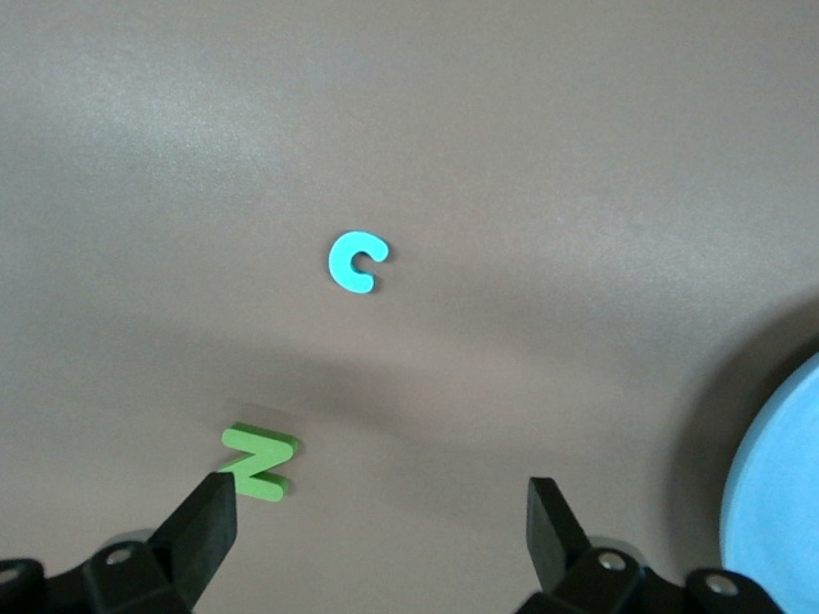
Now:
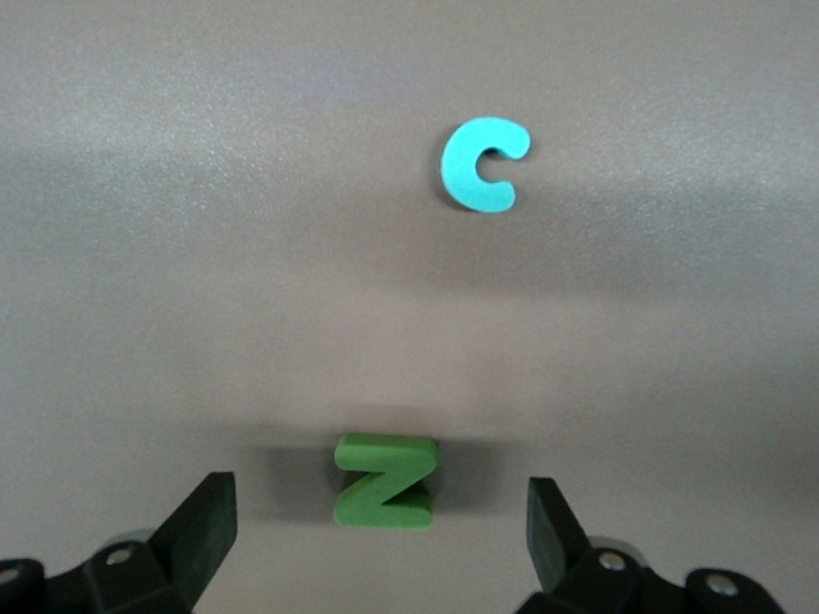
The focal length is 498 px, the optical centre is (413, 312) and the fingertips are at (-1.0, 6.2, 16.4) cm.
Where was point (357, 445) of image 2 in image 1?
[240, 431]
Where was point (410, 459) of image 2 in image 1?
[275, 448]
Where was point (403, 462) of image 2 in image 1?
[270, 449]
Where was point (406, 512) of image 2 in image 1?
[265, 485]
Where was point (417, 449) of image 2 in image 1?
[282, 442]
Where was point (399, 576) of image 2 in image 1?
[254, 534]
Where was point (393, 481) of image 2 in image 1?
[260, 461]
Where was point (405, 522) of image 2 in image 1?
[263, 493]
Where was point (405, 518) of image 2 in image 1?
[264, 490]
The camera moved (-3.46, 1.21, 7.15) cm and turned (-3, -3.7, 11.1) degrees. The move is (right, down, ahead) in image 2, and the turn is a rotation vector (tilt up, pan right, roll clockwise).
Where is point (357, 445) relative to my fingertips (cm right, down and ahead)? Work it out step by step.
In image 1: (240, 431)
Lens distortion: small
With the camera's turn undone = (240, 431) rotated by (3, 3.7, -11.1) degrees = (300, 429)
Parallax in x = 300 − 357 = -57 px
Pixels from centre = 300 − 413 = -113 px
Depth = (focal length × move right − pixels from centre × move ahead) ÷ parallax = (498 × (-3.46) − (-113) × 7.15) ÷ (-57) = (-1723.08 − (-807.95)) ÷ (-57) = -915.13 ÷ (-57) = 16.1 cm
Right of the camera = (x − centre x) × depth ÷ focal length = (357 − 413) × 16.1 ÷ 498 = -1.8 cm
Down from the camera = (y − centre y) × depth ÷ focal length = (445 − 312) × 16.1 ÷ 498 = 4.3 cm
Offset = (right, down, depth) − fingertips = (-1.8, 4.3, 16.1) − (-1.0, 6.2, 16.4) = (-0.8, -1.9, -0.3) cm
Would the fingertips close on that exact spot? no
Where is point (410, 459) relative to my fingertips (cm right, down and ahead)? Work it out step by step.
In image 1: (275, 448)
Lens distortion: small
With the camera's turn undone = (275, 448) rotated by (3, 3.7, -11.1) degrees = (336, 439)
Parallax in x = 336 − 410 = -74 px
Pixels from centre = 336 − 413 = -77 px
Depth = (focal length × move right − pixels from centre × move ahead) ÷ parallax = (498 × (-3.46) − (-77) × 7.15) ÷ (-74) = (-1723.08 − (-550.55)) ÷ (-74) = -1172.53 ÷ (-74) = 15.8 cm
Right of the camera = (x − centre x) × depth ÷ focal length = (410 − 413) × 15.8 ÷ 498 = -0.1 cm
Down from the camera = (y − centre y) × depth ÷ focal length = (459 − 312) × 15.8 ÷ 498 = 4.7 cm
Offset = (right, down, depth) − fingertips = (-0.1, 4.7, 15.8) − (-1.0, 6.2, 16.4) = (0.9, -1.5, -0.6) cm
Would the fingertips close on that exact spot? maybe
